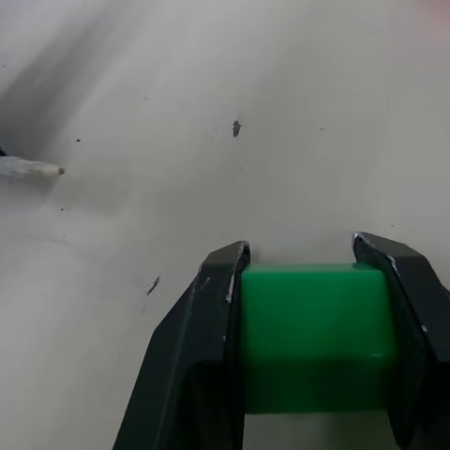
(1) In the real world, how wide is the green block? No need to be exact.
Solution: about 3cm
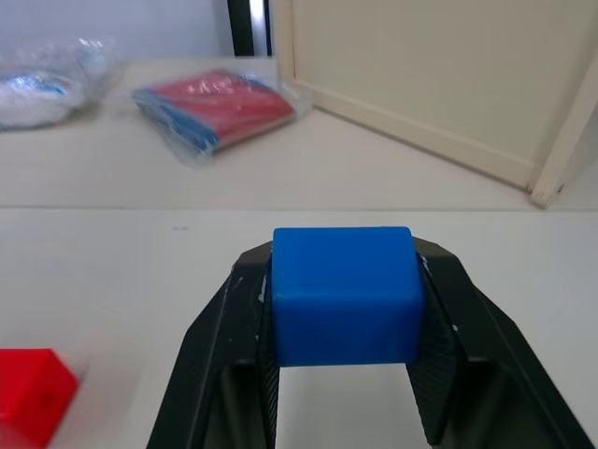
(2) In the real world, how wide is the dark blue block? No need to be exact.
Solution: about 3cm
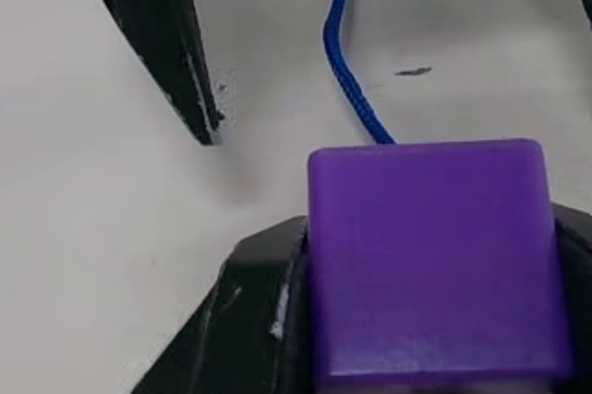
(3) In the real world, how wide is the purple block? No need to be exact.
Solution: about 3cm
